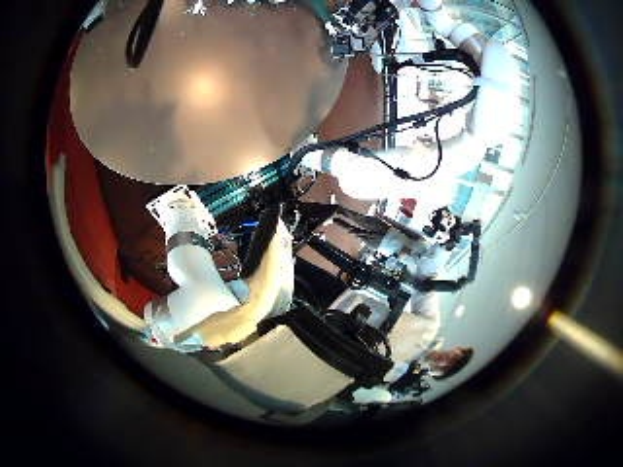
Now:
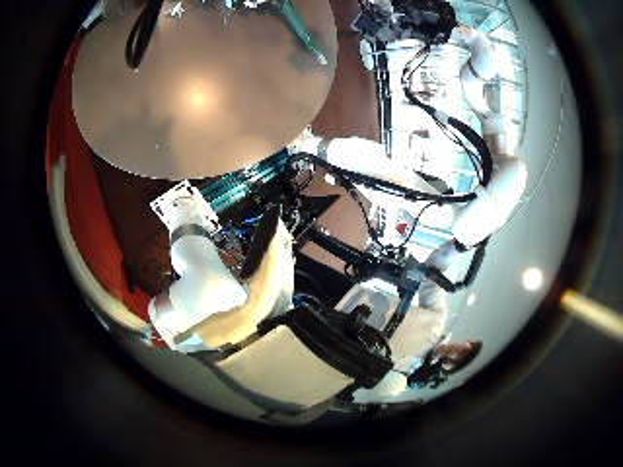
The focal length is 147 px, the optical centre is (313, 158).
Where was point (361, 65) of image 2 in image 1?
[370, 67]
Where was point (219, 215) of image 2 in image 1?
[216, 218]
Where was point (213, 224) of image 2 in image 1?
[209, 227]
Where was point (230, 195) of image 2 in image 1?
[228, 199]
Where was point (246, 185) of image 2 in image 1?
[245, 189]
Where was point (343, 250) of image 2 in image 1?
[337, 255]
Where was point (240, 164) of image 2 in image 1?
[240, 170]
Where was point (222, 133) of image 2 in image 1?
[223, 138]
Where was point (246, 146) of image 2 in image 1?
[247, 152]
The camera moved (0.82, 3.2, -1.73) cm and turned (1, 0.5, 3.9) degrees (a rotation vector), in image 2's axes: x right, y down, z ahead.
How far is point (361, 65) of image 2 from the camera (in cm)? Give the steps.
Match in image 1: (370, 67)
Lens distortion: too large to triangulate
Depth ≈ 212.1 cm
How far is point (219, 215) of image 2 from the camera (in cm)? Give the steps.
Match in image 1: (216, 218)
Lens distortion: too large to triangulate
Depth ≈ 37.9 cm
